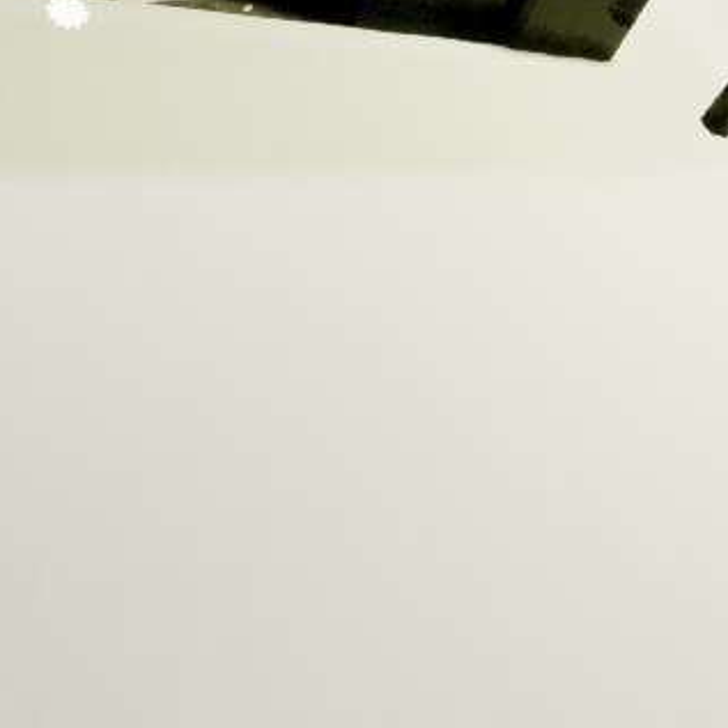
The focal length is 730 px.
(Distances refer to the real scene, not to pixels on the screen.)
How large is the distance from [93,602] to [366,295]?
142cm

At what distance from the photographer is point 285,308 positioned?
2869 mm

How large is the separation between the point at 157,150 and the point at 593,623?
96.8 inches

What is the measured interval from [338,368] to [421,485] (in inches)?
20.4

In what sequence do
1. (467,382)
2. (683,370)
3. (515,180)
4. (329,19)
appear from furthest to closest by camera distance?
(329,19), (515,180), (683,370), (467,382)

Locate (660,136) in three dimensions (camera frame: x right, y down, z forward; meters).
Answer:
(1.99, -1.52, 4.54)

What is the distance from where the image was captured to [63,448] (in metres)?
2.36

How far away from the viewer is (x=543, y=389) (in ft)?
9.94

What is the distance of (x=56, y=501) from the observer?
229cm

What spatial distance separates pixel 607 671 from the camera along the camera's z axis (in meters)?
2.49

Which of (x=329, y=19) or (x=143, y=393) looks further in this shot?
(x=329, y=19)

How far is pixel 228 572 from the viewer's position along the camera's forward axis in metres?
2.32

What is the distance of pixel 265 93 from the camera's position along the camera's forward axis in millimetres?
3530

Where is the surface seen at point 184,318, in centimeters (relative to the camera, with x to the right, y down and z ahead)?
(-62, -19, 271)

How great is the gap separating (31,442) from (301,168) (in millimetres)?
1614

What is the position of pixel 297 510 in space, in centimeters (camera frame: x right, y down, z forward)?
(-19, 43, 247)

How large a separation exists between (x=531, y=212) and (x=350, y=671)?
7.64ft

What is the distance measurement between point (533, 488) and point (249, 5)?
10.4 feet

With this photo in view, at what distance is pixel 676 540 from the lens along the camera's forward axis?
2819mm

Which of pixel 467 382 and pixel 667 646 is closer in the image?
pixel 667 646

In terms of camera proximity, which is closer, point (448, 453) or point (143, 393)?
point (143, 393)

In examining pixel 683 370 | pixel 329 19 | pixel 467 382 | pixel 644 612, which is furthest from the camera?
pixel 329 19

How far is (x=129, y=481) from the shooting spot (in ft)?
7.78
